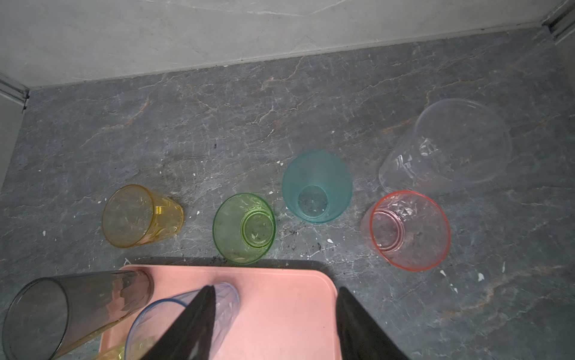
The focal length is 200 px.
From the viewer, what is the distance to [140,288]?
0.32 metres

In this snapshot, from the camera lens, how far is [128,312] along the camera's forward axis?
11.67 inches

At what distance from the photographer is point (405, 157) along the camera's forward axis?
23.5 centimetres

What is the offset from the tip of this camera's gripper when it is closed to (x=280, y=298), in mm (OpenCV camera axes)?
(11, 120, 217)

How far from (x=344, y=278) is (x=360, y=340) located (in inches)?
10.42

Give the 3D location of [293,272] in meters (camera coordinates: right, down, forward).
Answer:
(0.029, 0.134, 0.312)

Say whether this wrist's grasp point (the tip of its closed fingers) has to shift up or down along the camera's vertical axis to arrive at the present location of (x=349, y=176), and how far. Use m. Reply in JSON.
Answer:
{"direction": "up", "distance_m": 0.055}

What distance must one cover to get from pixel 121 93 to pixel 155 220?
0.35 m

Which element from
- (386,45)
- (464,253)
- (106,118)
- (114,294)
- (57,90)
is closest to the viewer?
(114,294)

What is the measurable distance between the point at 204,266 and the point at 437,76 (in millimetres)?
515

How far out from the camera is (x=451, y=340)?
0.27 meters

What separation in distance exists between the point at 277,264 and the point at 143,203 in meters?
0.22

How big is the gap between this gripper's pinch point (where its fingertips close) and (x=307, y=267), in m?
0.24

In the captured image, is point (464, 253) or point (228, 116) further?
point (228, 116)

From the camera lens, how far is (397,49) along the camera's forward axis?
38.1 centimetres

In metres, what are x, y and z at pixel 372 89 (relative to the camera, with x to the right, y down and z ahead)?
(0.180, -0.156, 0.370)

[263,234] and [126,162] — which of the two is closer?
[263,234]

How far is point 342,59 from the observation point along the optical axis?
393 millimetres

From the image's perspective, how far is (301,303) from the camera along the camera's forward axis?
0.30 meters

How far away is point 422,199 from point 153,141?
0.47m

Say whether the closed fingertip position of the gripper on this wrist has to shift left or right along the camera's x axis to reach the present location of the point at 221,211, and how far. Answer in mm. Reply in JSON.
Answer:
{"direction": "left", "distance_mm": 70}

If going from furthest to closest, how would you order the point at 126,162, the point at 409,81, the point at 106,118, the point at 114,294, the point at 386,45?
the point at 106,118, the point at 126,162, the point at 386,45, the point at 409,81, the point at 114,294

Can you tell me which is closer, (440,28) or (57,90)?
(440,28)

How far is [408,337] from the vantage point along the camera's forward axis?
280 mm

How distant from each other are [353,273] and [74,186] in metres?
0.56

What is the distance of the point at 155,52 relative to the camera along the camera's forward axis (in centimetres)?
42.8

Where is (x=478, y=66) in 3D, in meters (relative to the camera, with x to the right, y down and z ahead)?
(0.356, -0.186, 0.351)
